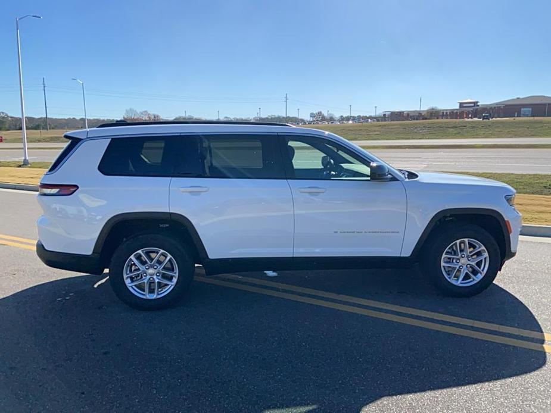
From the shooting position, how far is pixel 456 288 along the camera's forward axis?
4.44 metres

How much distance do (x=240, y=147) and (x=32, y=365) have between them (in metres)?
2.67

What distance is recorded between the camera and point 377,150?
30.0 meters

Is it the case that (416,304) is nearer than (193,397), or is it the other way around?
(193,397)

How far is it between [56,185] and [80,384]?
201cm

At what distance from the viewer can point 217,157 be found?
4.22m

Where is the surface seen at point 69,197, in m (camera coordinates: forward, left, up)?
(4.03, 2.04, 0.09)

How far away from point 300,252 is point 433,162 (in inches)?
726

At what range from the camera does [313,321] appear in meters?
3.96

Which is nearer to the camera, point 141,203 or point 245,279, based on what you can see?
point 141,203

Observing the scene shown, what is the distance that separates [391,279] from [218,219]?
235 centimetres

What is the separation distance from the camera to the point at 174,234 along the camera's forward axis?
4270 millimetres

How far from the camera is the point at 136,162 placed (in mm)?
4152

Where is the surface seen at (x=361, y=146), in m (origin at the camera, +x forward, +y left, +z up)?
(34.31, -7.32, 5.12)

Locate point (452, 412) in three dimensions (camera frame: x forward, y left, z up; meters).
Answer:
(2.66, -1.16, -1.35)

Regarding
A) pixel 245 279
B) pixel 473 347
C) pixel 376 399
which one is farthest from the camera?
pixel 245 279

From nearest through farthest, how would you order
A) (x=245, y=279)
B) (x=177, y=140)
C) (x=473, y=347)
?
(x=473, y=347) < (x=177, y=140) < (x=245, y=279)

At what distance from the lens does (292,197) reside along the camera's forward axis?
13.5ft

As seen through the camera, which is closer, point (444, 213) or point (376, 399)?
point (376, 399)

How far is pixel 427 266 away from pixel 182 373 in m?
2.80

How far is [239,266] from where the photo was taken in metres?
4.25

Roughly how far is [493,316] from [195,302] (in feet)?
10.1

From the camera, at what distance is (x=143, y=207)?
13.2 feet
